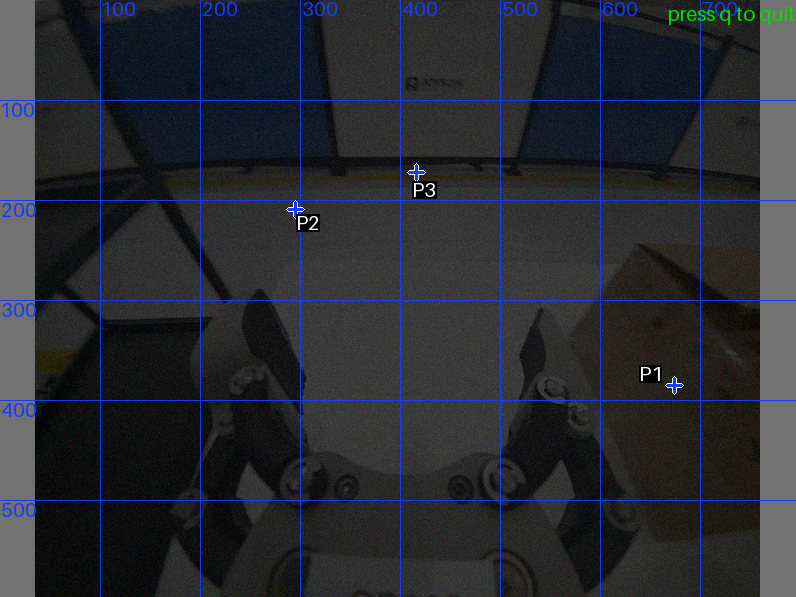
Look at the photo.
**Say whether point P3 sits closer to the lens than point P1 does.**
no

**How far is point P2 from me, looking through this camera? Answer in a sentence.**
It's about 1.79 m away.

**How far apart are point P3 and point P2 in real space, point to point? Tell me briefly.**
Roughly 1.07 m in a straight line.

